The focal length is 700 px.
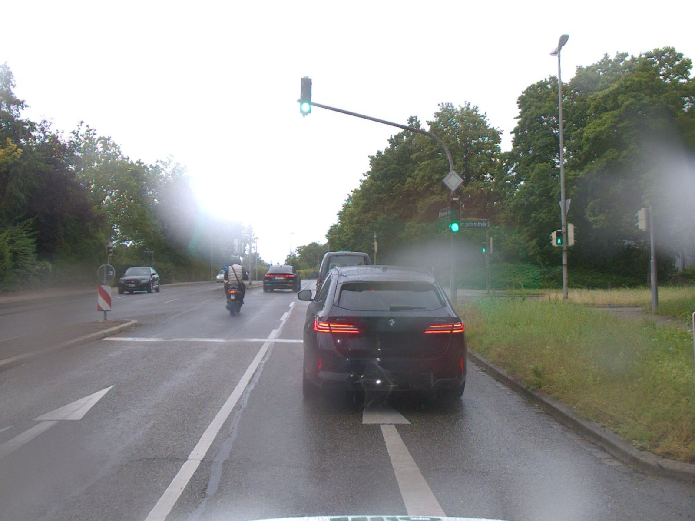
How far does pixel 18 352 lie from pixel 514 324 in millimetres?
8531

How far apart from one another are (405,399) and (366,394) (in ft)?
1.33

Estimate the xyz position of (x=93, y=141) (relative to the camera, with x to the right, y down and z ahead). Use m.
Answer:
(-24.20, -10.76, 66.71)

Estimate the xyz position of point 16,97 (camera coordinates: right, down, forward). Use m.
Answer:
(-17.41, -8.15, 36.88)

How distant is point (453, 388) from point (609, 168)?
4032 cm

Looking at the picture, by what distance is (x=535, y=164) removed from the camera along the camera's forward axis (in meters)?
48.4

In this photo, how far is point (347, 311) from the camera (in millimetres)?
7240

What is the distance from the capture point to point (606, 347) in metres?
8.87

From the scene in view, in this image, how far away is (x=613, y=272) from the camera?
4816 cm

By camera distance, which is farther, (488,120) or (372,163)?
(372,163)

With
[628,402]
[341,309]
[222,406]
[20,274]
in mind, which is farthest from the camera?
[20,274]

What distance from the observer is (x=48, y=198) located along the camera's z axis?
36353 millimetres

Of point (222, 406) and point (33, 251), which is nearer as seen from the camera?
point (222, 406)

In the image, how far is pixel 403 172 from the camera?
71650 millimetres

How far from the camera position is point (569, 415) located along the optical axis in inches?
285

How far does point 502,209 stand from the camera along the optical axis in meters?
55.3

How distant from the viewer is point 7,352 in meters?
11.4

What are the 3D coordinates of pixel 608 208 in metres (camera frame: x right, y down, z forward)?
(17.78, -3.39, 47.70)

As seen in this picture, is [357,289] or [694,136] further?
[694,136]

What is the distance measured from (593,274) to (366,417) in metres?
43.3

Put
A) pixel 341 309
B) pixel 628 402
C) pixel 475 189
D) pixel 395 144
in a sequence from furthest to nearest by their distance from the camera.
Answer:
1. pixel 395 144
2. pixel 475 189
3. pixel 341 309
4. pixel 628 402

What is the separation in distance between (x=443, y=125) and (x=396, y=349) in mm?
52741

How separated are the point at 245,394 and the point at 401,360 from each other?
2301 mm
